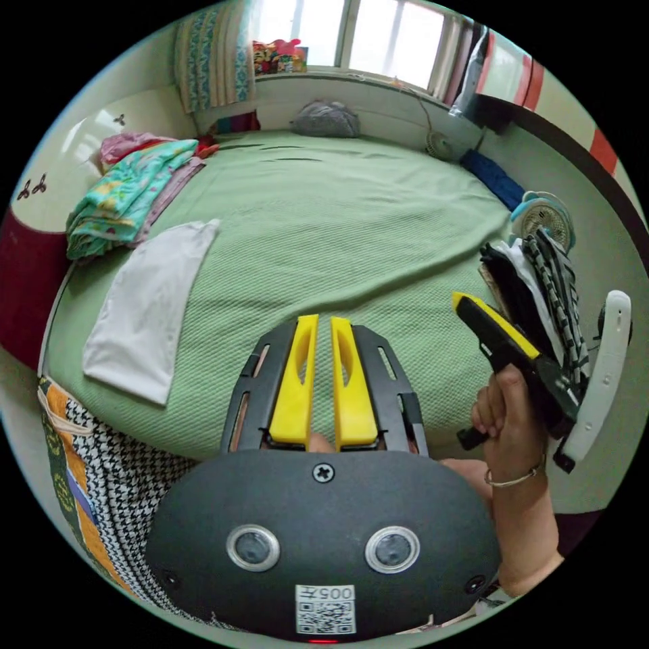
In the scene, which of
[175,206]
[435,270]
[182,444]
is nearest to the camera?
[182,444]

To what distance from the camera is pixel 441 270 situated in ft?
1.14

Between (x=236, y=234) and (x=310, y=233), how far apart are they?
14.8 cm

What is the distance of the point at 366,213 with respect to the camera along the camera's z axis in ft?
1.31

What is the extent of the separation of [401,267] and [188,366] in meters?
0.41

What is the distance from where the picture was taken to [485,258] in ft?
1.16

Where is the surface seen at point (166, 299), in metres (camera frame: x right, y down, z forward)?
(-0.294, -0.055, 0.271)

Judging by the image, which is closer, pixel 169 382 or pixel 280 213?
pixel 169 382

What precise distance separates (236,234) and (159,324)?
22.5cm

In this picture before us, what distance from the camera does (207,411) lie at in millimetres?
228

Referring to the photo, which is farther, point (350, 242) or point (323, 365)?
point (350, 242)

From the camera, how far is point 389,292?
32.0 cm

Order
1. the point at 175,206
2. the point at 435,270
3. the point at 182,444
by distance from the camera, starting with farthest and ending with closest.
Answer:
the point at 175,206 → the point at 435,270 → the point at 182,444

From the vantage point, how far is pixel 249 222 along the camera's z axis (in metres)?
0.35

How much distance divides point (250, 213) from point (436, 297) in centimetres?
44.3

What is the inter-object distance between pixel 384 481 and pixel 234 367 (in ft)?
0.85

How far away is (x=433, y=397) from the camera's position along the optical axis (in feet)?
0.85

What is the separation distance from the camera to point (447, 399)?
258 mm

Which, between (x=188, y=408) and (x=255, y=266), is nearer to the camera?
(x=188, y=408)

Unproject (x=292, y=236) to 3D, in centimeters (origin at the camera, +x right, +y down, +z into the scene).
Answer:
(-6.9, -18.0, 34.1)

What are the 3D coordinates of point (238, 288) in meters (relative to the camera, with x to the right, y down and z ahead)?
(-0.146, -0.068, 0.286)

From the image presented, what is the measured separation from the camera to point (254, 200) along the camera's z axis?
0.40 meters

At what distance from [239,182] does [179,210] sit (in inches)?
8.13
